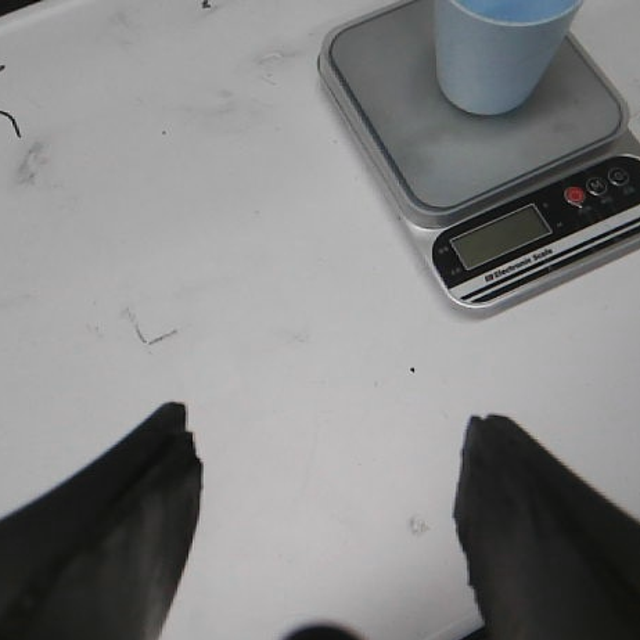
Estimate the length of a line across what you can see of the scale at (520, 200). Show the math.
Actual size ~ 14.5 cm
Edges: (390, 192), (600, 73)
Size in pixels = sqrt((600 - 390)**2 + (192 - 73)**2) = 241 px
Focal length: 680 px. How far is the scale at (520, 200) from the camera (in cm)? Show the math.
Distance = focal length * actual size / size in pixels = 680 * 14.5 / 241 = 40.9 cm
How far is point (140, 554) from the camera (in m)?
0.09
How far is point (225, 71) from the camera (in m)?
0.46
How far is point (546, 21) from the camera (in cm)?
31.1
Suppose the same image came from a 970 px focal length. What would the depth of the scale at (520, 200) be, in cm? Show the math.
Distance = focal length * actual size / size in pixels = 970 * 14.5 / 241 = 58.4 cm
